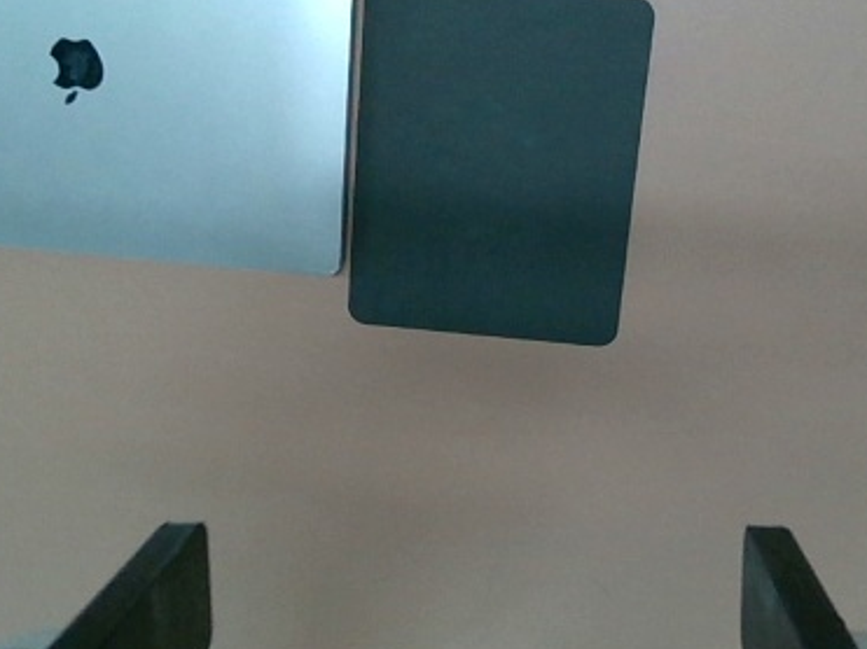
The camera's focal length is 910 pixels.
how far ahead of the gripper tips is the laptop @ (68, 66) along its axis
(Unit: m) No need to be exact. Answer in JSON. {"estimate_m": 0.35}
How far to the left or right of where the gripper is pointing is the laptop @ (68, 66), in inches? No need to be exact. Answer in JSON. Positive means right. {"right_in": -10}
